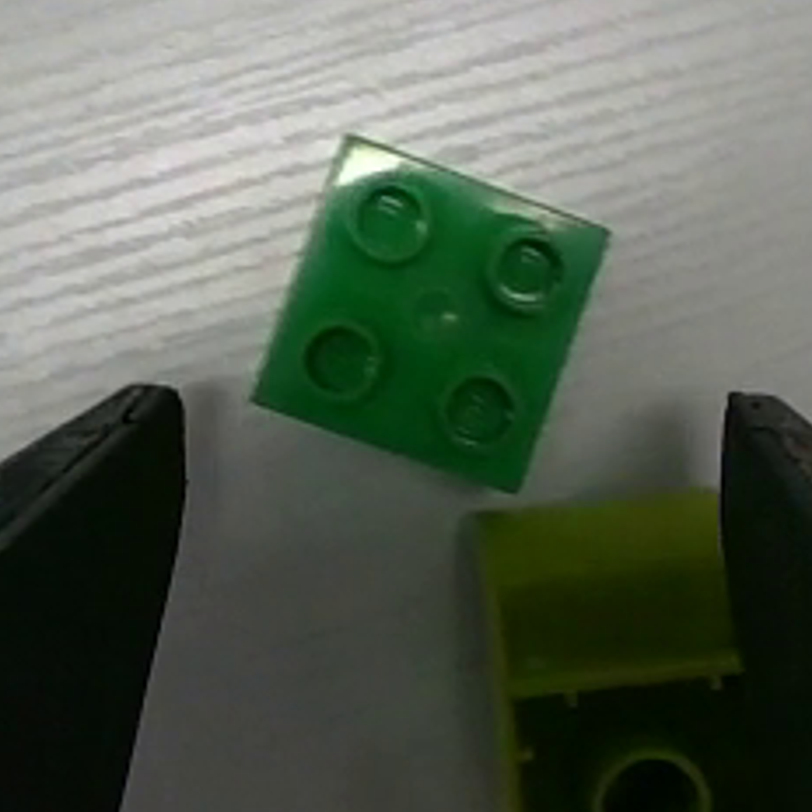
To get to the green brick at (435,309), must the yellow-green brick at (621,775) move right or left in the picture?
left
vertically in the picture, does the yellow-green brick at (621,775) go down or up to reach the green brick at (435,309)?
up
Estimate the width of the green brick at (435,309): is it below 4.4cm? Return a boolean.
true
